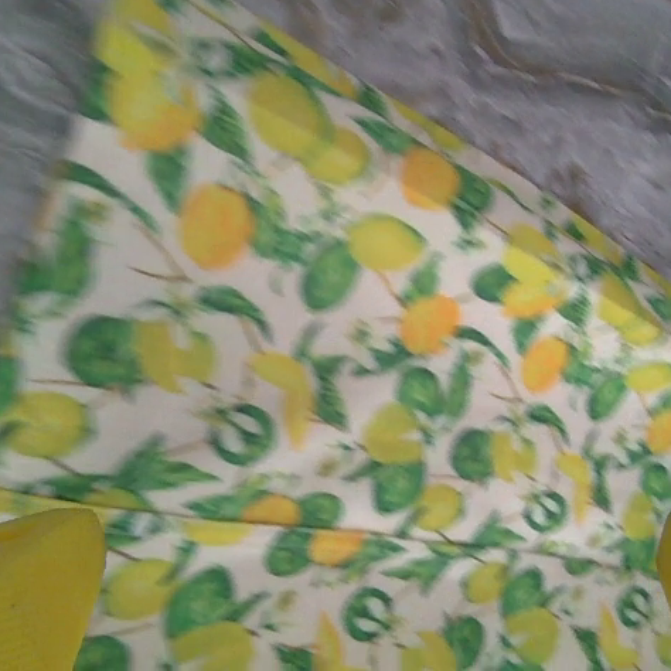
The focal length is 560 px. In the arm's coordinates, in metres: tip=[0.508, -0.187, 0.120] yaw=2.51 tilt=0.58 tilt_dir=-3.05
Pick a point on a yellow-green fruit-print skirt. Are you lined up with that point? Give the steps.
Yellow-green fruit-print skirt: at (375, 415)
Spot straight below the gripper: (256, 426)
Offset right in the picture ~ 0.042 m
Offset up in the picture ~ -0.002 m
Picture right, in the arm's axes = (cos(yaw), sin(yaw)) = (cos(2.51), sin(2.51)) = (-0.807, 0.590)
Picture up, in the arm's axes = (-sin(yaw), cos(yaw)) = (-0.590, -0.807)
Move = offset right * picture right + offset up * picture up = 0.042 * (-0.807, 0.590) + (-0.002) * (-0.590, -0.807) = (-0.033, 0.026) m
New position = tip + move = (0.508, -0.187) + (-0.033, 0.026) = (0.475, -0.161) m
Distance to move = sqrt((-0.033)**2 + 0.026**2) = 0.042 m
Lined up (within 0.02 m)? 0.042 >= 0.02, so no
